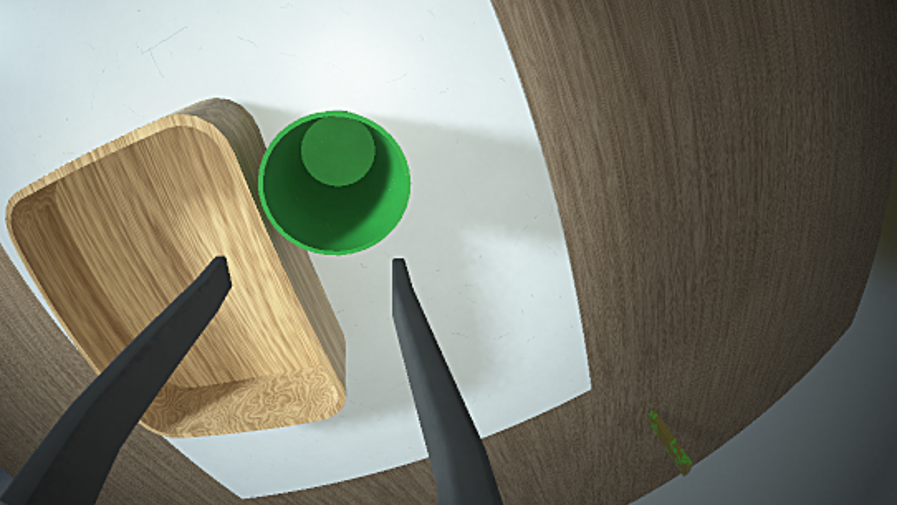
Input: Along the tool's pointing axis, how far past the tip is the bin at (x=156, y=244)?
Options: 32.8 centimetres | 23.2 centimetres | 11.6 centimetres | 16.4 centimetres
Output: 16.4 centimetres
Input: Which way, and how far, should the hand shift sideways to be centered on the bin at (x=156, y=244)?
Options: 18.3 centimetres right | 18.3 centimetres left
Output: 18.3 centimetres left
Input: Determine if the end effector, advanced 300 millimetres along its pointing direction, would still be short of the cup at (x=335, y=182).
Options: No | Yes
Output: No
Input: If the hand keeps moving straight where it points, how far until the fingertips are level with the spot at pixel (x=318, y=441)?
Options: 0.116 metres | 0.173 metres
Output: 0.173 metres
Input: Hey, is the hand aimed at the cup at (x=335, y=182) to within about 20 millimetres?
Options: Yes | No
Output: No
